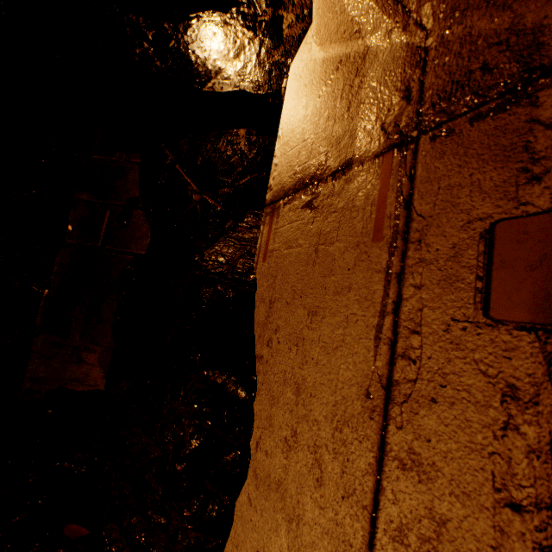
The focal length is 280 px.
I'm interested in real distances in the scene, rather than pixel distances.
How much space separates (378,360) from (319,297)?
0.30m

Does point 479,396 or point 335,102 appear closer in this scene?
point 479,396

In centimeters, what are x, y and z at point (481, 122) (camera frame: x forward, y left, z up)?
(59, -44, 33)

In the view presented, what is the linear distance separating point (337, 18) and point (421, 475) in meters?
1.46

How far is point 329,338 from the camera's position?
0.84 m

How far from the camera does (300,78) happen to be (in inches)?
55.5

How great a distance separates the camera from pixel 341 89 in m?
1.08

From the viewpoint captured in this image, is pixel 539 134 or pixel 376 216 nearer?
pixel 539 134

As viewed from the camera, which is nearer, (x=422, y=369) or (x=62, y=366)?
(x=422, y=369)

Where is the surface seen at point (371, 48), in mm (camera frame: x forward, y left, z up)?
(970, -335, 799)

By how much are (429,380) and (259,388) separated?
28.1 inches

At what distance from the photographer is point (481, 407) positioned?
0.49m

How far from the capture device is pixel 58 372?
2.24 meters

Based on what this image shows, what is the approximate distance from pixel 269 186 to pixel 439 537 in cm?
138

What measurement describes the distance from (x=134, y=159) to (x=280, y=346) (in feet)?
7.57

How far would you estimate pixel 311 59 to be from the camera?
4.42 feet

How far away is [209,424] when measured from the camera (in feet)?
3.54

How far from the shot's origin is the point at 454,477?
500 millimetres

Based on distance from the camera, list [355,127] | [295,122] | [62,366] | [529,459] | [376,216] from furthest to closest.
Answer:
[62,366]
[295,122]
[355,127]
[376,216]
[529,459]

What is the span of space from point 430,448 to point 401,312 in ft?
0.91

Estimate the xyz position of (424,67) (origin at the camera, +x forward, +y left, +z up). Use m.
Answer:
(0.75, -0.41, 0.57)

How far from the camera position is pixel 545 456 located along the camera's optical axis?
0.40m

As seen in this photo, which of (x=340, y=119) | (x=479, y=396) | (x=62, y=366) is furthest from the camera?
(x=62, y=366)
